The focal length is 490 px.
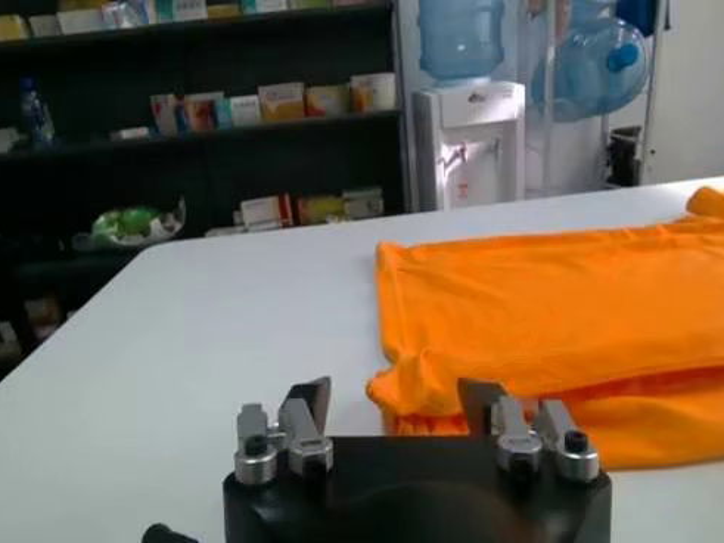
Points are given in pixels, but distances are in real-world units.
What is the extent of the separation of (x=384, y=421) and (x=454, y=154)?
1.355m

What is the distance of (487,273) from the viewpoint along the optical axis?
430 millimetres

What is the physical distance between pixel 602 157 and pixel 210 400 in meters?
1.966

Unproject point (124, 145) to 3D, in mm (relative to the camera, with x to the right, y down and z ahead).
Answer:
(-771, -409, 1596)

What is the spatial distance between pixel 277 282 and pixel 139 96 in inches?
62.39

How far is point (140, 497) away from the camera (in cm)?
23.9

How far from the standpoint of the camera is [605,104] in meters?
1.451

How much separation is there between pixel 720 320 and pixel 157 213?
169.1 cm

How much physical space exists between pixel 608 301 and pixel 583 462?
23.9 cm

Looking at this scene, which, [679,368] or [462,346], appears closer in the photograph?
[679,368]

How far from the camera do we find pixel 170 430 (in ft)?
0.932

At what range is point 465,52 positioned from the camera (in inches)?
58.48

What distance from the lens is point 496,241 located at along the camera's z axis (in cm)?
48.0

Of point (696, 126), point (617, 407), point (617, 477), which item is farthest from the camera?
point (696, 126)

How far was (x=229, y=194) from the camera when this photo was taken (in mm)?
1866

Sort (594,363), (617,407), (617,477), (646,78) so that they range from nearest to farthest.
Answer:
(617,477)
(617,407)
(594,363)
(646,78)

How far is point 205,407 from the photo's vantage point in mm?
300

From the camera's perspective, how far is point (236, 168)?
1.831 metres

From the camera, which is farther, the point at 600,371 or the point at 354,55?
the point at 354,55

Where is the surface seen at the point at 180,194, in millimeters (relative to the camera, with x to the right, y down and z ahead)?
(-686, -293, 1858)

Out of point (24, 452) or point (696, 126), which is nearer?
point (24, 452)

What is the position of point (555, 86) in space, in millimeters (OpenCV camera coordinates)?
(614, -587, 1517)

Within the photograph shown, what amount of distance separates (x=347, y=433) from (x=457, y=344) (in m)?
0.107
